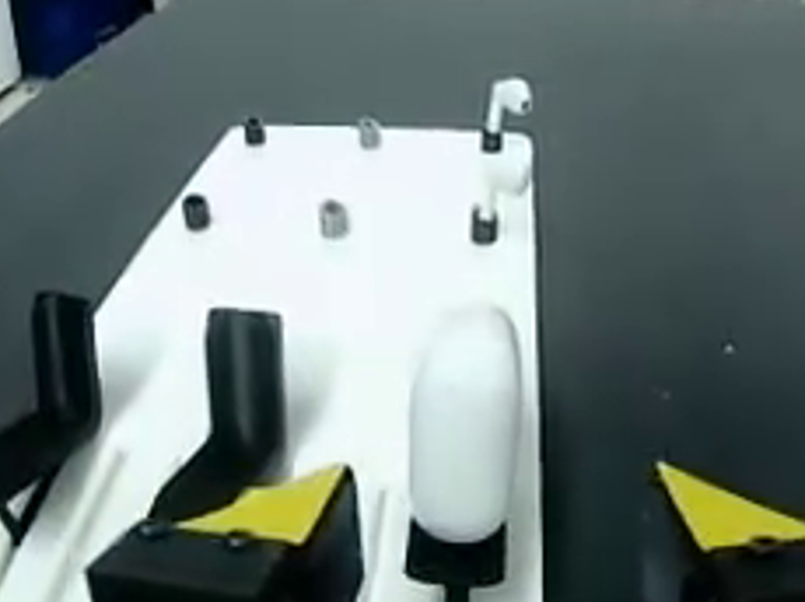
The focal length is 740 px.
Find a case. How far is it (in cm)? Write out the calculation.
Position in the image: (463, 418)
Opposite edges: (407, 425), (519, 425)
Size in pixels = 519 - 407 = 112 px
Actual size ≈ 2.3 cm
Distance = focal length · actual size / size in pixels = 740 · 2.3 / 112 = 15.2 cm
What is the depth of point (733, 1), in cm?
69.4
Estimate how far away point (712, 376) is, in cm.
24.0
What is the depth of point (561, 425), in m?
0.221
